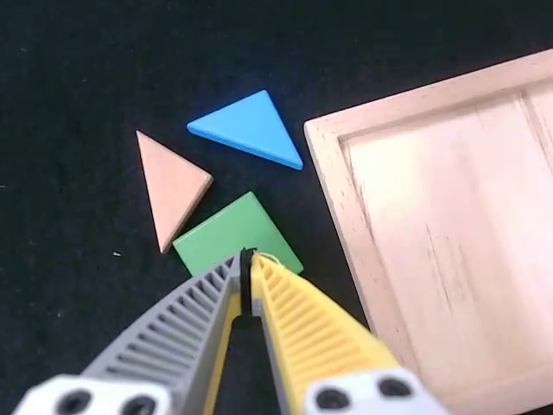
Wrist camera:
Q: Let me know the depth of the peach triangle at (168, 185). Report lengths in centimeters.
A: About 14.7cm
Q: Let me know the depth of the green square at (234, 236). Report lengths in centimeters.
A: About 14.3cm
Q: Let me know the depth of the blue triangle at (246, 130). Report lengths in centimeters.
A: About 15.1cm
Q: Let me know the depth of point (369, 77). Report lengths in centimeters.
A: About 15.9cm
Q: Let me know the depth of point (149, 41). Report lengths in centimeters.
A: About 16.6cm
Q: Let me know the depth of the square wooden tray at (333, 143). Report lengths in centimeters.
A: About 15.0cm
